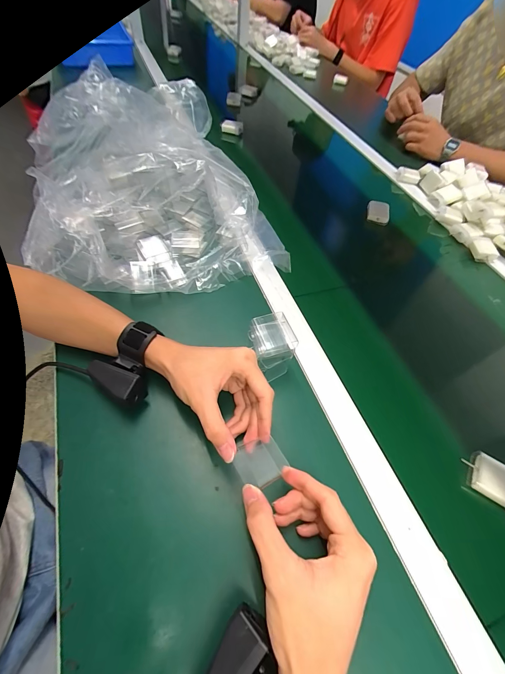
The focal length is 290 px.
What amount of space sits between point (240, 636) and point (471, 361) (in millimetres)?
1838

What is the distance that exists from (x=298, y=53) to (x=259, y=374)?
4.731 ft

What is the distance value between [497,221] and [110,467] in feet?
2.601

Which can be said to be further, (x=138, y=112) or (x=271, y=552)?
(x=138, y=112)

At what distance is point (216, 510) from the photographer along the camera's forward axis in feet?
0.952

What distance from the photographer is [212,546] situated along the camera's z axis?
10.71 inches

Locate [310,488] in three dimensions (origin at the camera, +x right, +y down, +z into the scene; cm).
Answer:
(5.2, 13.7, 26.1)

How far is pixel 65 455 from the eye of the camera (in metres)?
0.309

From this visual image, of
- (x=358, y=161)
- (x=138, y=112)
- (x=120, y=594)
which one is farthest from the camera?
(x=358, y=161)

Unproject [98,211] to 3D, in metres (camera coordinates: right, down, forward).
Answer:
(-0.236, -0.193, 0.444)

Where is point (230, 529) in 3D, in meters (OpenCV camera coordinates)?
(-0.022, 0.187, 0.280)

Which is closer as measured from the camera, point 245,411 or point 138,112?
point 245,411

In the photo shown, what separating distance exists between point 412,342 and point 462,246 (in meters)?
1.347

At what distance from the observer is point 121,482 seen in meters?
0.297

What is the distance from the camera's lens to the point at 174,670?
0.228 metres

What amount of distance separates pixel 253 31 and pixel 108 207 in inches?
62.41

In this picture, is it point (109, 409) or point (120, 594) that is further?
point (109, 409)

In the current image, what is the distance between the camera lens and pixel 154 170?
479 millimetres

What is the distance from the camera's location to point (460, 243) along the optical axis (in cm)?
57.9

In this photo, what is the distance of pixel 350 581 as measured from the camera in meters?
0.208

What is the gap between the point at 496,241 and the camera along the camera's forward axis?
1.787ft

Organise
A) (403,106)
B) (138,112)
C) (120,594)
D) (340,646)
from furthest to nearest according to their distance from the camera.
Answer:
(403,106), (138,112), (120,594), (340,646)

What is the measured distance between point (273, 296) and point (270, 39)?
1.516m
